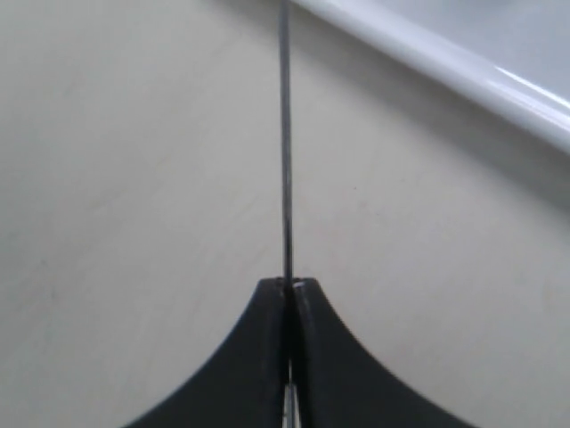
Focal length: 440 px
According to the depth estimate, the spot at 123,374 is 17.4 centimetres from the camera.
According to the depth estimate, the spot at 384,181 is 16.3 centimetres from the camera.
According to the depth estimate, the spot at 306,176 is 17.3 centimetres from the camera.
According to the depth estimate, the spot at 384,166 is 16.5 centimetres from the camera.
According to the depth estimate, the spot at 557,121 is 14.8 centimetres from the camera.
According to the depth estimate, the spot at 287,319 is 10.3 centimetres from the camera.
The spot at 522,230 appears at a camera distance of 14.5 centimetres.
